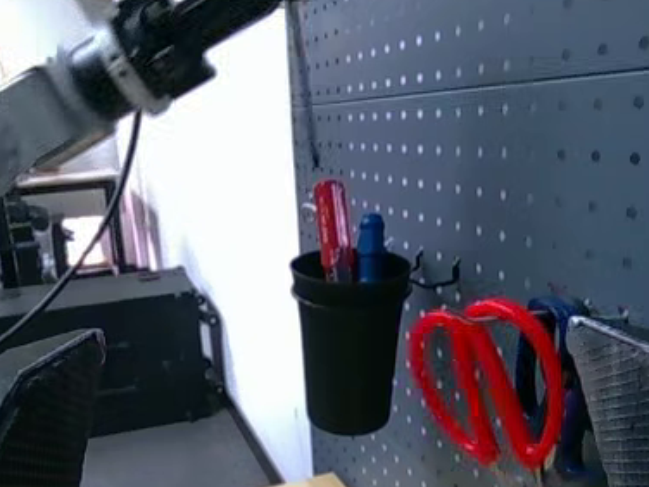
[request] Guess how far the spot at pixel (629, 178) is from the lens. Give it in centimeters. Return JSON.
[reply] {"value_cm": 31.1}
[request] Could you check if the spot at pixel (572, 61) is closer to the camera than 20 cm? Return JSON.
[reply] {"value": false}
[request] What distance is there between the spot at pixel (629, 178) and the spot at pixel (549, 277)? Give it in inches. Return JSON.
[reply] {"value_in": 2.9}
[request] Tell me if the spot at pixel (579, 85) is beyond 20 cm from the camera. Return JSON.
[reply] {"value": true}
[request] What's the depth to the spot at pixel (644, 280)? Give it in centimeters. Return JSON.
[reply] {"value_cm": 30.9}
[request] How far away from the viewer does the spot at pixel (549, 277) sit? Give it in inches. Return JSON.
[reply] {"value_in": 14.5}
